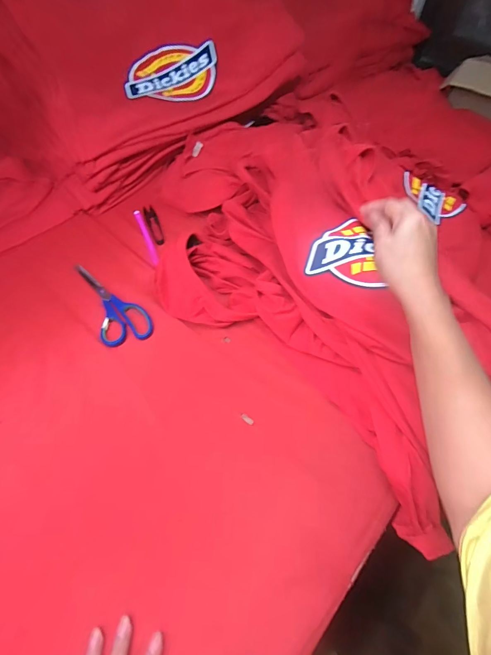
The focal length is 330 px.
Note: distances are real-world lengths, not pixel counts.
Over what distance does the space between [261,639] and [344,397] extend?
29.0 centimetres

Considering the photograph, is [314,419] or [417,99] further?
[417,99]

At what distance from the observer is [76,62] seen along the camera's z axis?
0.553 meters

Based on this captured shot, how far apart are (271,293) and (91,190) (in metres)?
0.368

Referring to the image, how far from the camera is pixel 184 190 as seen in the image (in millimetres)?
637

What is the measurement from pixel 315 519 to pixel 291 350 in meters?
0.222

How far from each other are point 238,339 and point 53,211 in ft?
1.361

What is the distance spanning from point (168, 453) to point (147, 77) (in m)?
0.686

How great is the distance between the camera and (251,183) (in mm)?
569

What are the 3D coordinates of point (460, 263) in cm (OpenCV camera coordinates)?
(35.4, -10.5, 54.1)

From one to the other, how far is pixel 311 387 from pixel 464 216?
0.463m

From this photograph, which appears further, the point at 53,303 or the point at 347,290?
the point at 53,303

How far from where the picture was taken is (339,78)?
865 millimetres

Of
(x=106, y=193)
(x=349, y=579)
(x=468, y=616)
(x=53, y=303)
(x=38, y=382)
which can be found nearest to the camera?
(x=468, y=616)

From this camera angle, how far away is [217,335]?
509 mm

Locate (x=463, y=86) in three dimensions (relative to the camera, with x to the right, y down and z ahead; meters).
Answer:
(0.503, -0.555, 0.759)

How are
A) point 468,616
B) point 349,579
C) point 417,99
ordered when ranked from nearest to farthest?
point 468,616, point 349,579, point 417,99

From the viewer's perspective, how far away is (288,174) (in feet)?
1.737

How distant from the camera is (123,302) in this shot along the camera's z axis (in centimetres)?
52.6

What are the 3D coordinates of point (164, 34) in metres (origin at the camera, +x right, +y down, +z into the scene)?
(-0.163, -0.595, 0.668)

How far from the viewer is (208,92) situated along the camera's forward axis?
2.177ft

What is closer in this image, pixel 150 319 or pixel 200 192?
pixel 150 319

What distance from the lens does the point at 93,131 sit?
0.507 meters
